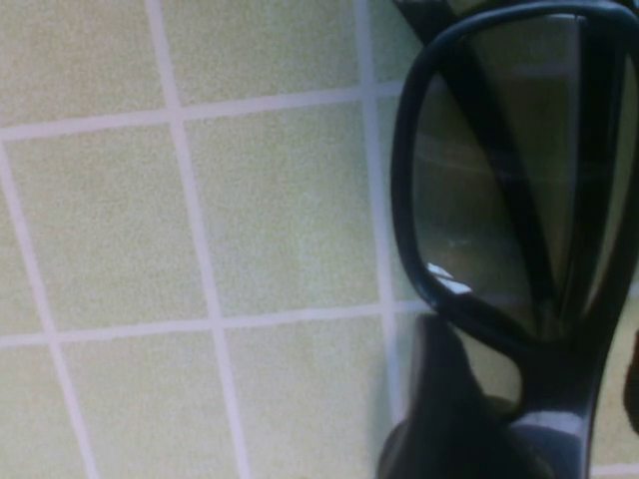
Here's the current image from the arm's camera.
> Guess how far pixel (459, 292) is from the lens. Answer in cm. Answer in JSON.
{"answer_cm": 13.9}
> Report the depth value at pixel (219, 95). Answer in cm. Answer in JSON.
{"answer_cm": 13.3}
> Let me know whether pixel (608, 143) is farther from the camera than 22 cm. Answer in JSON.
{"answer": false}
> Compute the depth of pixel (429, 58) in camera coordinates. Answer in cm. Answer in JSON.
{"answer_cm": 12.3}
